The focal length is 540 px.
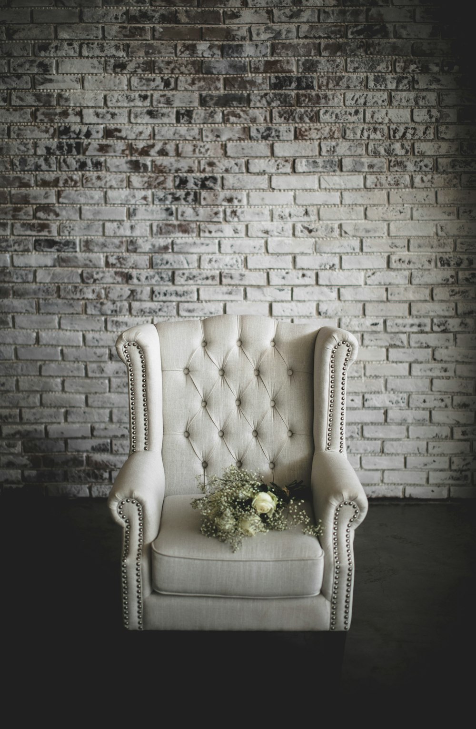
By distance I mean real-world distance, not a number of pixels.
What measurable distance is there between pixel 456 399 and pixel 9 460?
2326mm

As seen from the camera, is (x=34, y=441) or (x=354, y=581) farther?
(x=34, y=441)

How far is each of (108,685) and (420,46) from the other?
2933mm

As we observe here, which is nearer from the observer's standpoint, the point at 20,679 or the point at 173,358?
the point at 20,679

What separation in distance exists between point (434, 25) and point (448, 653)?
2686 mm

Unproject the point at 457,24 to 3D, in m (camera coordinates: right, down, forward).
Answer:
(1.05, -1.63, 2.57)

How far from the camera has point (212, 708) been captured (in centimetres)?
142

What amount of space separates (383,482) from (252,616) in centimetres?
143

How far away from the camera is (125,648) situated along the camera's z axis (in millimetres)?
1657

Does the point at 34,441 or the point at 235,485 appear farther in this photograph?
the point at 34,441

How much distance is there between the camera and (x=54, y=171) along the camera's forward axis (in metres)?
2.64

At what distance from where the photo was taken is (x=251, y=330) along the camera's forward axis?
198cm

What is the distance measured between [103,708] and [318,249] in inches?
81.9

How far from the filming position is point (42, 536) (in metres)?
2.42

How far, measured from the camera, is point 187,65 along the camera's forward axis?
2.58m

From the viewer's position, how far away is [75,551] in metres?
2.29

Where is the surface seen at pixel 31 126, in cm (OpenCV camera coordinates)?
(-101, -116, 262)

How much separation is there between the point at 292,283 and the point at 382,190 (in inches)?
24.9

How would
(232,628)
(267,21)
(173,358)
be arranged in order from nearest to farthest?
(232,628) → (173,358) → (267,21)

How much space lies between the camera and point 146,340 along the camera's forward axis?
5.99 ft

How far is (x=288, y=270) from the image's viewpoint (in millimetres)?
2676

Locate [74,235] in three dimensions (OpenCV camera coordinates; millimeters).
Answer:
(-809, -642, 2662)

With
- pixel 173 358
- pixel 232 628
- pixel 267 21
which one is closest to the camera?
pixel 232 628
